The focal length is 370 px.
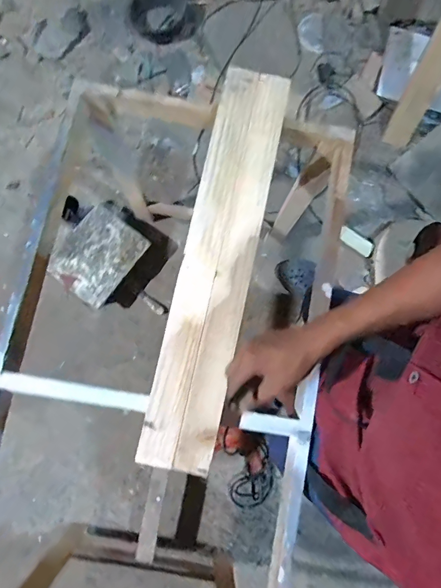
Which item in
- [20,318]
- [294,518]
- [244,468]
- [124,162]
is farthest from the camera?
[124,162]

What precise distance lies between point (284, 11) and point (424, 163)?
908mm

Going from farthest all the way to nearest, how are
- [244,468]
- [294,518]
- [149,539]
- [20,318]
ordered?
[244,468] > [149,539] > [20,318] > [294,518]

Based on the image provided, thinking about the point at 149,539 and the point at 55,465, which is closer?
the point at 149,539

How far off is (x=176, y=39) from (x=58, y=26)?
0.55 m

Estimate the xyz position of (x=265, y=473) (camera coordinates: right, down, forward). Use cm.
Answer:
(16.2, 64.1, 132.9)

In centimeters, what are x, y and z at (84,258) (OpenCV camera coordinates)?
(-48.7, -12.9, 133.7)

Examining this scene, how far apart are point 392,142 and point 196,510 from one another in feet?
5.60

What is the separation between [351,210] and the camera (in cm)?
155.5

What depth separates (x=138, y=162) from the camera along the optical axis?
152.7 centimetres

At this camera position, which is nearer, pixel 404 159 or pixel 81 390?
pixel 81 390

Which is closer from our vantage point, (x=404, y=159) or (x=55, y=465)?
(x=55, y=465)

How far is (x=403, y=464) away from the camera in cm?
31.4

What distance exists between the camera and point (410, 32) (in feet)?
5.50

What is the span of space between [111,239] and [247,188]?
2.617 ft

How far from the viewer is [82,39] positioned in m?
1.70

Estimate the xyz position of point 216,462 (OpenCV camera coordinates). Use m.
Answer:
(-0.013, 0.606, 1.343)

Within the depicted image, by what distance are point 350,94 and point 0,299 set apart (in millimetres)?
1632

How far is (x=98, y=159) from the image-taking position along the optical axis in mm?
1457

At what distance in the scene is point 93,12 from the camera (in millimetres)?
1663

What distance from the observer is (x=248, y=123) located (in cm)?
69.6

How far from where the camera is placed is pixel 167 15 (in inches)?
65.58

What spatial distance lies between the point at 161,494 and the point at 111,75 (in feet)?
5.65
